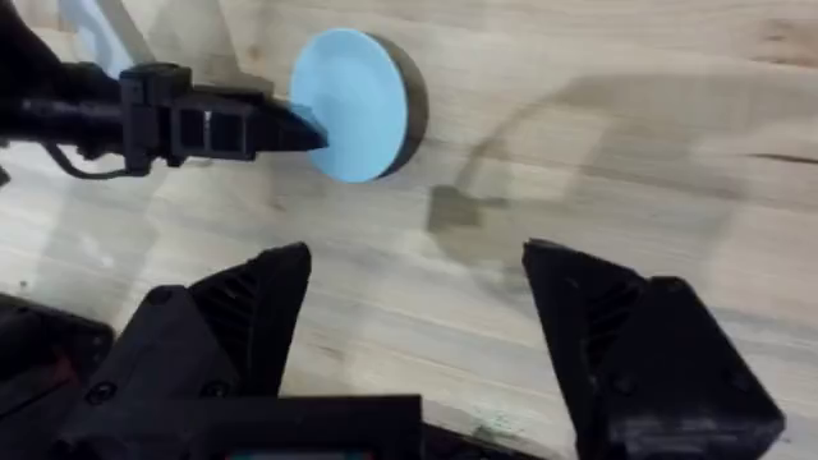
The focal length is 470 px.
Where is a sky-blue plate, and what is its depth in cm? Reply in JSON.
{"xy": [348, 87], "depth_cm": 36.3}
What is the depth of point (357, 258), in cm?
40.3
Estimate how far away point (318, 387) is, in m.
0.441
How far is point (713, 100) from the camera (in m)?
0.314
